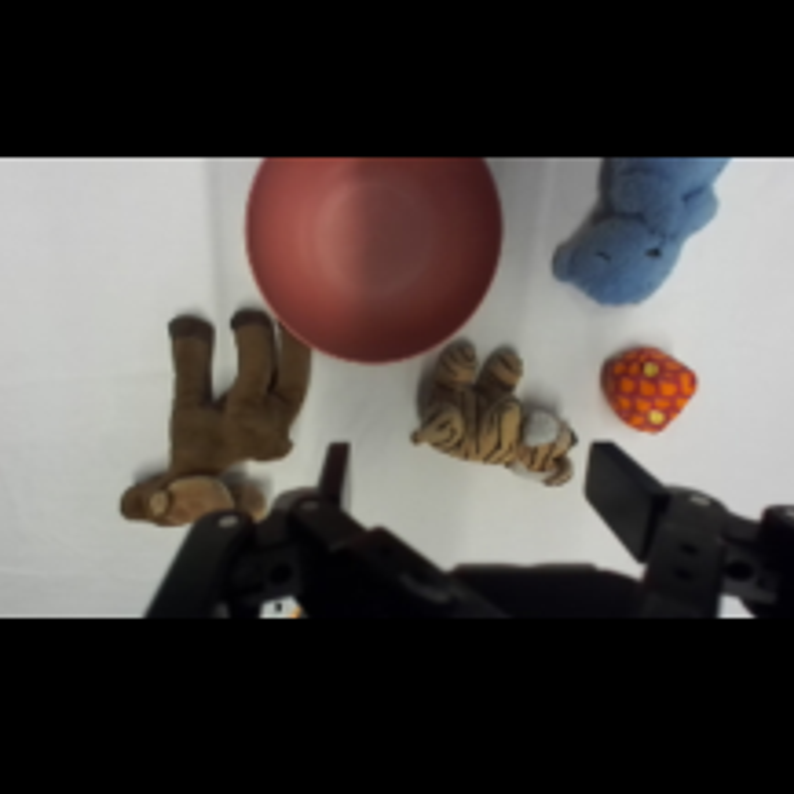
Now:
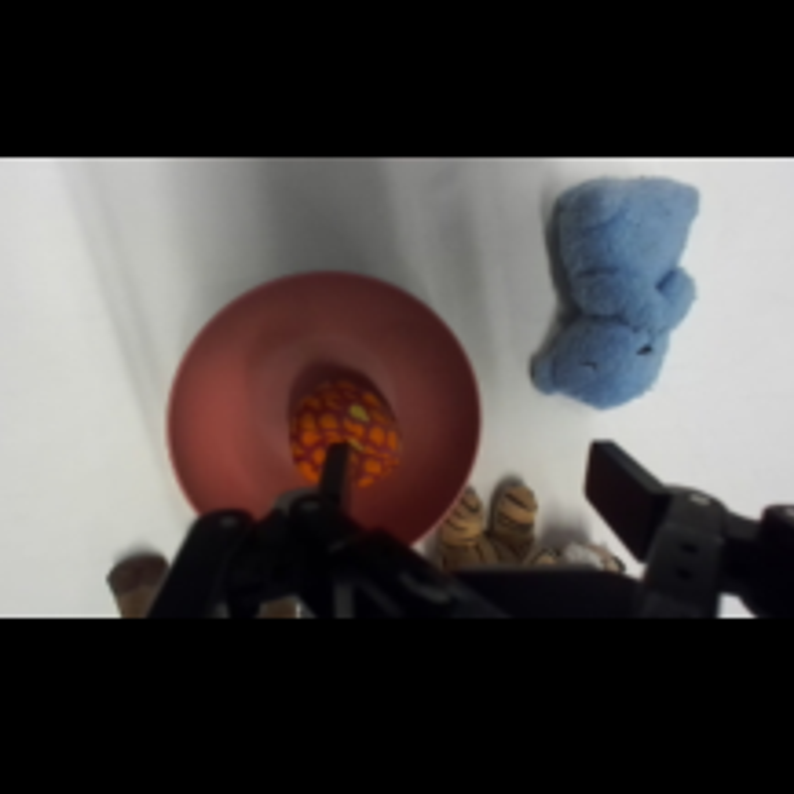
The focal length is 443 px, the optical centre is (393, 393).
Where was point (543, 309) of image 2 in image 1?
[583, 204]
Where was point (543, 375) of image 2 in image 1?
[563, 261]
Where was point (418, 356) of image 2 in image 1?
[462, 209]
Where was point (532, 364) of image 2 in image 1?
[557, 252]
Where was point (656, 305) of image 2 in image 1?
[675, 210]
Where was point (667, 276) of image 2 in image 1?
[697, 190]
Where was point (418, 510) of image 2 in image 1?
[424, 336]
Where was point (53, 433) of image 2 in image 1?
[152, 193]
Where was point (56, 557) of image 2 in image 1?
[133, 299]
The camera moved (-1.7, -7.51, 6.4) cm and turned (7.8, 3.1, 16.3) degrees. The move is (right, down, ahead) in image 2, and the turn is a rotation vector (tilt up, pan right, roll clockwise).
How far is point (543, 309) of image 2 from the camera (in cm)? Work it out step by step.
Match in image 1: (583, 204)
Lens distortion: small
With the camera's turn undone = (583, 204) rotated by (-7.8, -3.1, -16.3) degrees = (499, 235)
Shift in y = 235 − 309 = -74 px
Pixels from centre = 235 − 393 = -158 px
Depth = (focal length × move down − pixels from centre × move ahead) / shift = (443 × (-7.51) − (-158) × 6.4) / (-74) = (-3326.93 − (-1011.2)) / (-74) = -2315.73 / (-74) = 31.3 cm
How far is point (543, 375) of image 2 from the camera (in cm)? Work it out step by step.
Match in image 1: (563, 261)
Lens distortion: small
With the camera's turn undone = (563, 261) rotated by (-7.8, -3.1, -16.3) degrees = (498, 289)
Shift in y = 289 − 375 = -86 px
Pixels from centre = 289 − 393 = -104 px
Depth = (focal length × move down − pixels from centre × move ahead) / shift = (443 × (-7.51) − (-104) × 6.4) / (-86) = (-3326.93 − (-665.6)) / (-86) = -2661.33 / (-86) = 30.9 cm
